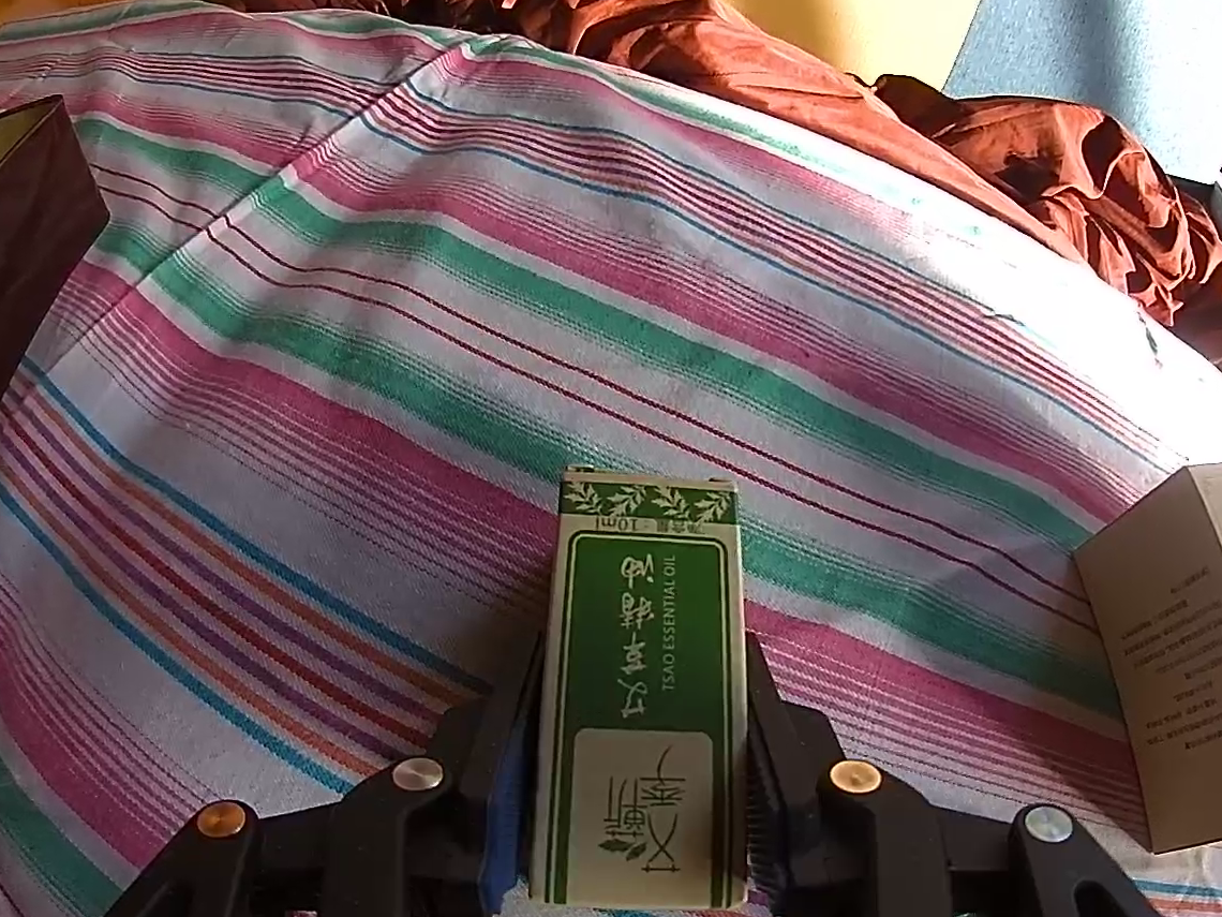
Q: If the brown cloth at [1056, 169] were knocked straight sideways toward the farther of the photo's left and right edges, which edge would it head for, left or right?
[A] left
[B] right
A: A
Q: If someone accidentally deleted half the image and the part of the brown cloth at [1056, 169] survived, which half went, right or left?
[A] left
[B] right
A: A
